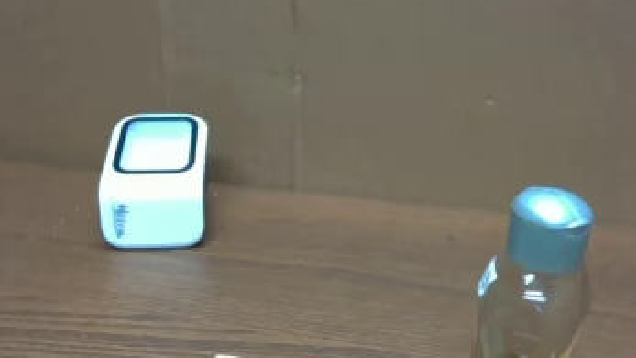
pixel [585, 230] observed depth	224 mm
pixel [312, 67] depth (from camera)	599 mm
viewer distance to pixel [350, 111]	605 mm
direct distance pixel [195, 57]–pixel [569, 98]	370 mm
pixel [54, 290] distance from viewpoint	458 mm
pixel [195, 57] z distance from camera	627 mm
depth reading for pixel [569, 98]	548 mm
